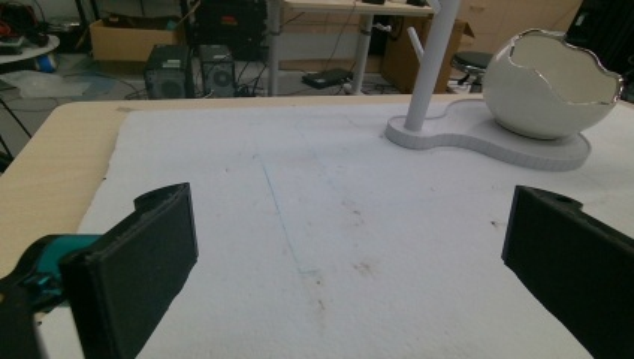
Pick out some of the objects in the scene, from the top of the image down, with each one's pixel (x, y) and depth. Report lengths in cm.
- cardboard box: [130, 39], 203.9 cm
- black stool: [471, 63], 154.1 cm
- black speaker: [217, 63], 153.5 cm
- cardboard box: [399, 65], 243.4 cm
- black speaker: [168, 68], 134.7 cm
- black power adapter: [331, 77], 239.3 cm
- white ceramic bowl: [539, 86], 33.1 cm
- white mug tree stand: [470, 124], 39.3 cm

